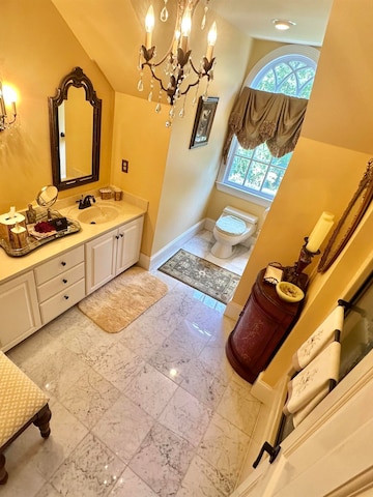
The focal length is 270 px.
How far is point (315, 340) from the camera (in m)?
1.229
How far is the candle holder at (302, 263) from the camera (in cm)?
194.0
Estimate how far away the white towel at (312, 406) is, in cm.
102.3
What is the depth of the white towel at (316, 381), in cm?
105.1
